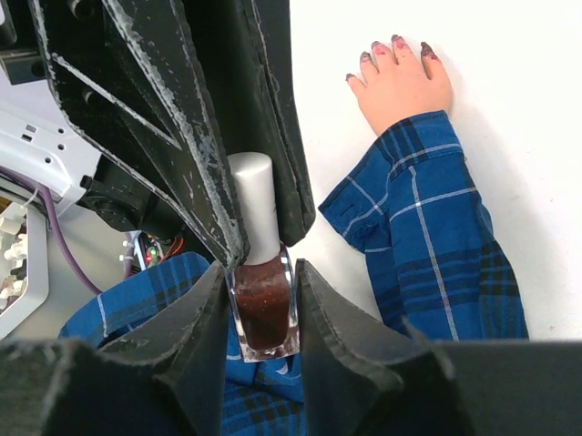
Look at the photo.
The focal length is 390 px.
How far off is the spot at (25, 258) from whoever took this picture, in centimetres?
66.0

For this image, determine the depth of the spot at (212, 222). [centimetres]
10.8

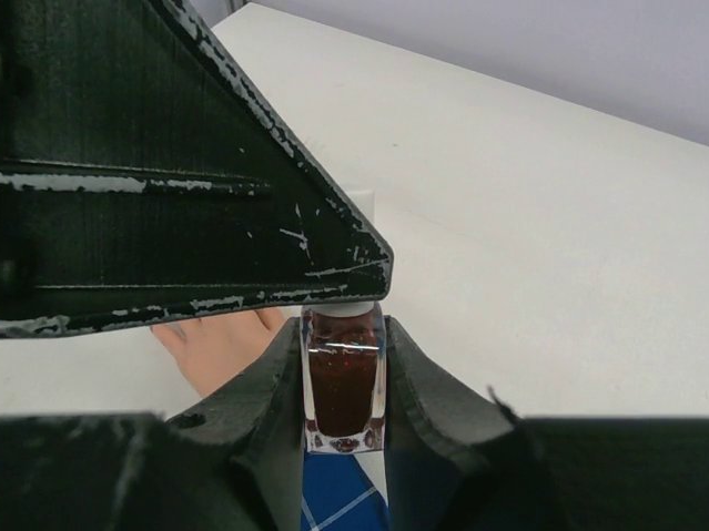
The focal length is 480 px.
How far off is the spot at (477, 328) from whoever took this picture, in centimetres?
39.8

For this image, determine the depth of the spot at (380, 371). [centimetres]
11.3

